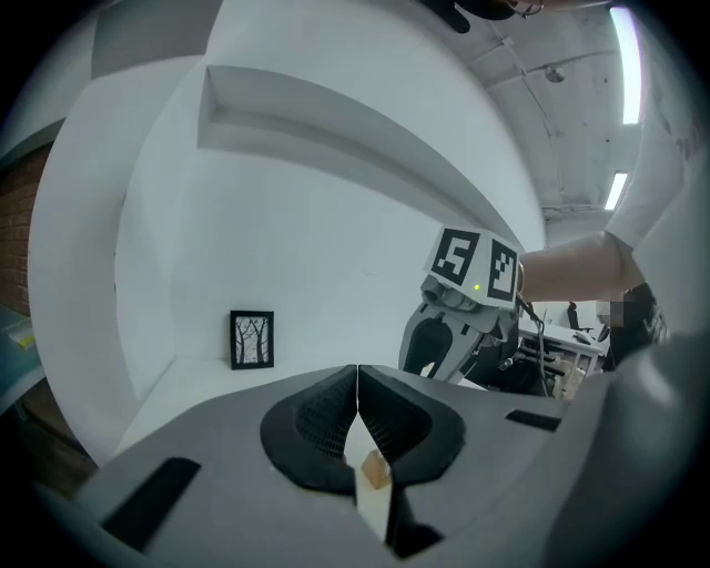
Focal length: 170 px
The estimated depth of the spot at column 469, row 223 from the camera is 34.0 inches.
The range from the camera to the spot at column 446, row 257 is 6.5 inches.
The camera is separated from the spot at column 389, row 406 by 2.8 inches.
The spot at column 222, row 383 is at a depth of 11.1 inches.
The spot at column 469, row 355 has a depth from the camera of 5.6 inches.
